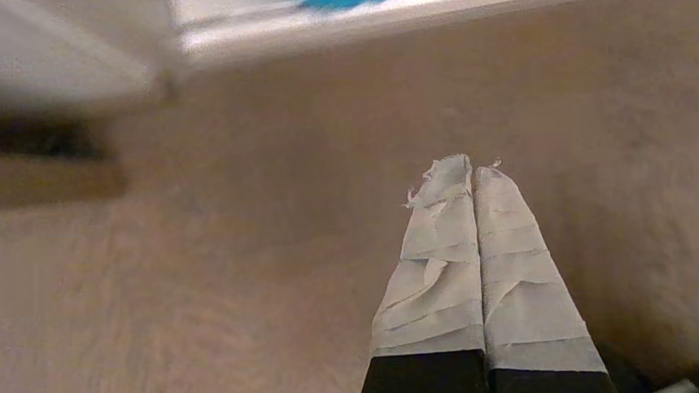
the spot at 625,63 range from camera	67.2cm
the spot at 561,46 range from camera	66.3cm
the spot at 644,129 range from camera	67.5cm
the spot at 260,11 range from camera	56.1cm
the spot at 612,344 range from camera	67.1cm
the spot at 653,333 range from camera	67.7cm
